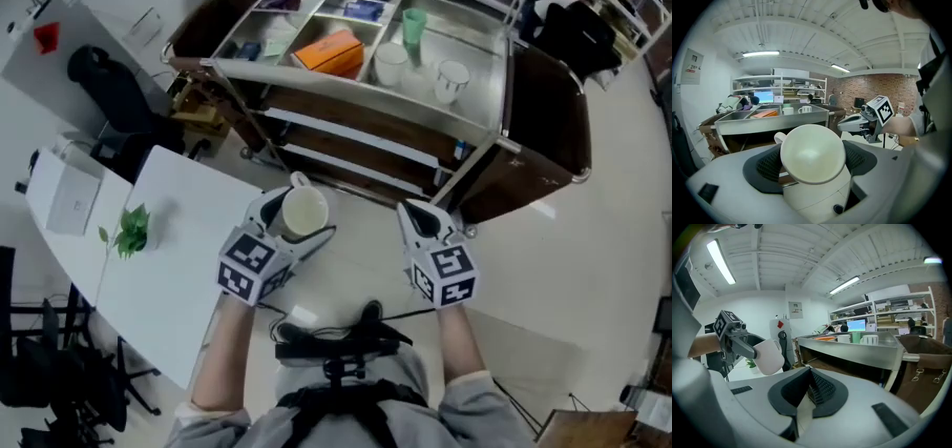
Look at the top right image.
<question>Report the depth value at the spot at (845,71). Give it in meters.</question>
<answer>2.766 meters</answer>
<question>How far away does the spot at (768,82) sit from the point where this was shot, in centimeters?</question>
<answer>343.4 centimeters</answer>
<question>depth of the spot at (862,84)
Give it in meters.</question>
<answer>2.847 meters</answer>
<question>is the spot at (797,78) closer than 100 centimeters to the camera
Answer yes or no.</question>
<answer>No</answer>
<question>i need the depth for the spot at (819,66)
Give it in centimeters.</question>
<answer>321.9 centimeters</answer>
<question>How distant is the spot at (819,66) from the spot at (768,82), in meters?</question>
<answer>3.135 meters</answer>
